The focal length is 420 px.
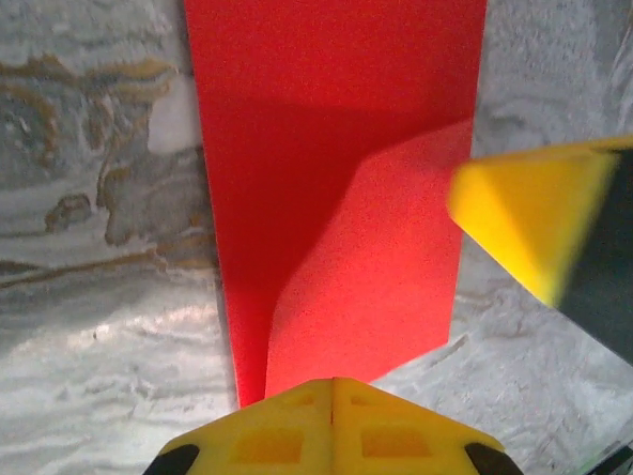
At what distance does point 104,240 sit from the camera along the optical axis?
97mm

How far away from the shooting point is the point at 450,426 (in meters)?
0.067

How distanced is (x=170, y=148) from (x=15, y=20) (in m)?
0.035

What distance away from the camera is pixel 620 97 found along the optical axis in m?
0.196

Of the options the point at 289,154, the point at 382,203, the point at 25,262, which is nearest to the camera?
the point at 25,262

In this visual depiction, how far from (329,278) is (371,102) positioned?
5.6 centimetres

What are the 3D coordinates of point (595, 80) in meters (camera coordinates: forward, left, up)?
(0.180, -0.121, 0.068)

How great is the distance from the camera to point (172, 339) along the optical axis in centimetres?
11.5

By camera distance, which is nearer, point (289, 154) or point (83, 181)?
point (83, 181)

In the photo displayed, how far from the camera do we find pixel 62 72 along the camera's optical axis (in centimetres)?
8.3

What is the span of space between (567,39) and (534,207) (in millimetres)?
107

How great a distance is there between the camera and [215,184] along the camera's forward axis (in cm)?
10.6

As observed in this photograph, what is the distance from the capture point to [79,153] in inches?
3.52

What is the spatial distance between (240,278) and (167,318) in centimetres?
2.2

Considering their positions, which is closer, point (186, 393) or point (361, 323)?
point (186, 393)

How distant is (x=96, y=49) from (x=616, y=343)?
4.99 inches

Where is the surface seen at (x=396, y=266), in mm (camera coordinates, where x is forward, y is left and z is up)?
(150, -29, -11)

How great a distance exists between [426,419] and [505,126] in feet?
0.418

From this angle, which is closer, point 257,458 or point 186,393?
point 257,458

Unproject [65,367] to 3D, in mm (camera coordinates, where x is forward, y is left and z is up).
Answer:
(102, 61, -32)

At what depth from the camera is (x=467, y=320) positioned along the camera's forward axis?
0.617 ft

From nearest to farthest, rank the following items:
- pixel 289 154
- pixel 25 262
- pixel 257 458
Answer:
pixel 257 458 → pixel 25 262 → pixel 289 154

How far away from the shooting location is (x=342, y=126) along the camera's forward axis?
0.394 feet
